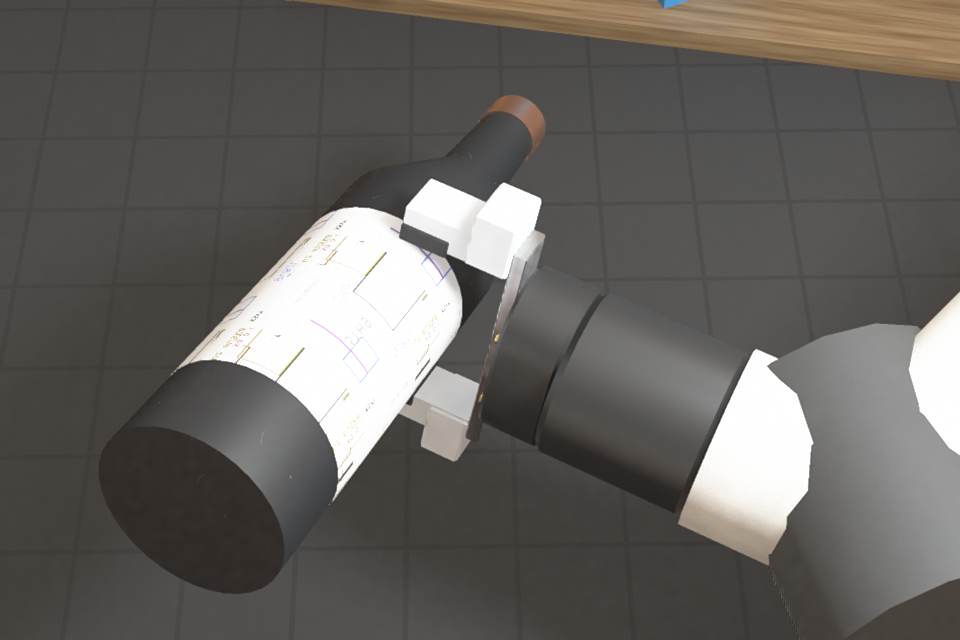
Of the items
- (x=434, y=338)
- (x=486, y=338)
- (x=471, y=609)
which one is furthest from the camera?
(x=486, y=338)

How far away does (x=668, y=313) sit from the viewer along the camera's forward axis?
848 millimetres

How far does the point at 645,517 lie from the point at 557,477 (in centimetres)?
4.8

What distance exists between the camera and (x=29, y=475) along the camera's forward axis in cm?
79.0

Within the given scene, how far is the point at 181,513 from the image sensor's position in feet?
1.843

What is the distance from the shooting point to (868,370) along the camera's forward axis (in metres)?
0.606

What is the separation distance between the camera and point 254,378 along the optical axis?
0.561 m

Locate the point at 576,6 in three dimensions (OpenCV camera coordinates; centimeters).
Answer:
(5.9, -19.1, 96.3)

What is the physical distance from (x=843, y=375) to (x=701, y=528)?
0.272ft

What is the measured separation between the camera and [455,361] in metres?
0.830

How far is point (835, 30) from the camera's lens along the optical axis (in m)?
0.952

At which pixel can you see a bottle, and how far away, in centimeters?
(304, 373), 57.1 centimeters

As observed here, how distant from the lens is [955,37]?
0.949m

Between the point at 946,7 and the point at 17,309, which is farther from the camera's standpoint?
the point at 946,7

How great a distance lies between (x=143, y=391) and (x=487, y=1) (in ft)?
1.072

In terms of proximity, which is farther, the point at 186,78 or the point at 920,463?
the point at 186,78

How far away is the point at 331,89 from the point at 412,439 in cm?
24.8

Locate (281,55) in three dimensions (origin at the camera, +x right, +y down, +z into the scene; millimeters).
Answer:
(-120, -160, 958)
